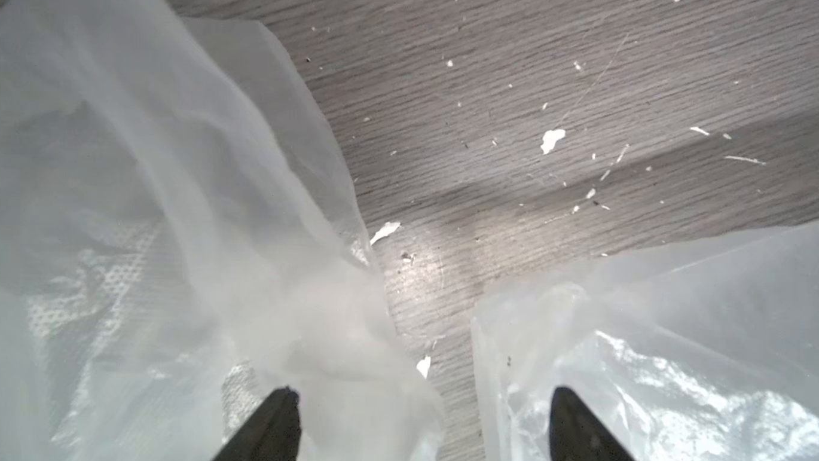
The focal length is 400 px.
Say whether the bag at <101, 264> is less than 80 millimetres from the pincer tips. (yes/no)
No.
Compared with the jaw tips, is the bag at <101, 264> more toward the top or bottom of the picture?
Top.
